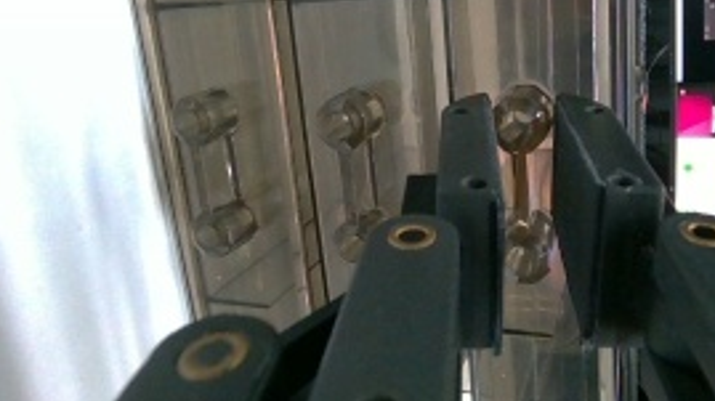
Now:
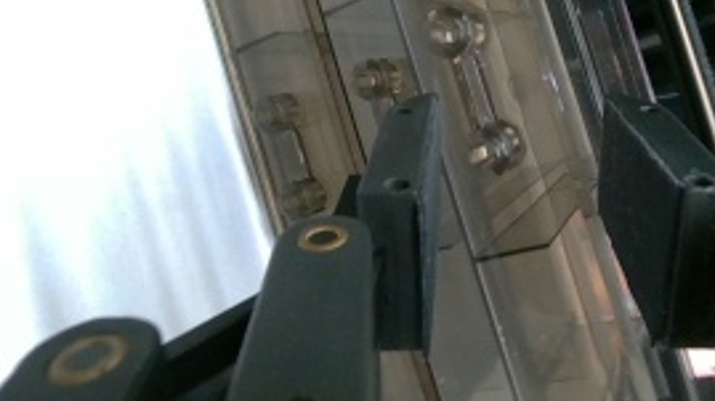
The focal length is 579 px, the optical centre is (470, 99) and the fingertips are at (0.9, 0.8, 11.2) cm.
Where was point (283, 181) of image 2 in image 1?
[201, 208]
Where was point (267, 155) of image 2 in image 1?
[185, 173]
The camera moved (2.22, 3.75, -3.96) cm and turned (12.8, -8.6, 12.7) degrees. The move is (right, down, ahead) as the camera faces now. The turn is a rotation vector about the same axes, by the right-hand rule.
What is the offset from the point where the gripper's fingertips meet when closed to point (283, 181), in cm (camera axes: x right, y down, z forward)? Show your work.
Same point in image 1: (201, 208)
Lens distortion: small
Without the rotation = (201, 208) rotated by (-12.8, 8.6, -12.7) degrees = (328, 390)
Parallax in y = 390 - 181 = 209 px
Pixels from centre = 390 - 99 = 291 px
Depth = (focal length · move down - pixels from centre · move ahead) / parallax = (579 · 3.75 - 291 · (-3.96)) / 209 = (2171.25 - (-1152.36)) / 209 = 3323.61 / 209 = 15.9 cm
Right of the camera = (x - centre x) · depth / focal length = (283 - 470) · 15.9 / 579 = -5.1 cm
Down from the camera = (y - centre y) · depth / focal length = (181 - 99) · 15.9 / 579 = 2.3 cm
Offset = (right, down, depth) - fingertips = (-5.1, 2.3, 15.9) - (0.9, 0.8, 11.2) = (-6.0, 1.5, 4.7) cm
Would the fingertips close on that exact spot? no
